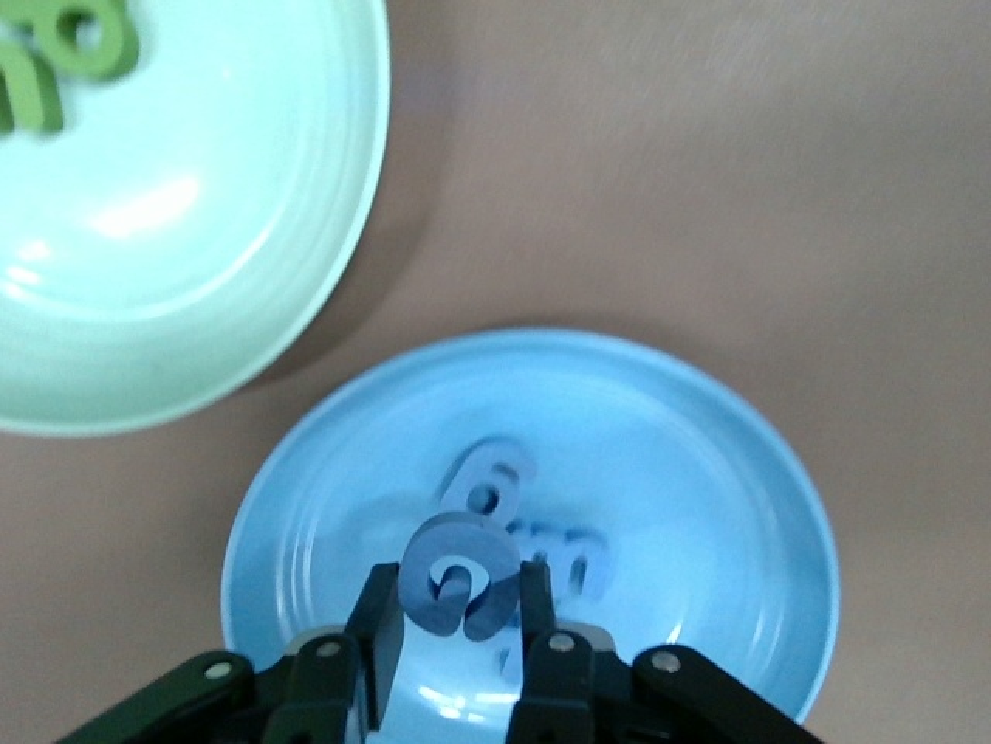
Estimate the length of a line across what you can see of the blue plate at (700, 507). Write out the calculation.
Real span ≈ 17.7 cm
Edge pixels: (254, 482), (832, 539)
Span in pixels = √((832 − 254)² + (539 − 482)²) = 581 px
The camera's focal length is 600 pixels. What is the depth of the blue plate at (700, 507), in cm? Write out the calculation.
Depth = focal length × real span / span in pixels = 600 × 17.7 / 581 = 18.3 cm
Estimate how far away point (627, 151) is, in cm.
18.3
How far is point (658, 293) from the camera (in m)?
0.194
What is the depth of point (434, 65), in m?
0.177
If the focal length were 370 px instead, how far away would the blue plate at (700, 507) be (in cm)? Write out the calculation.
Depth = focal length × real span / span in pixels = 370 × 17.7 / 581 = 11.3 cm
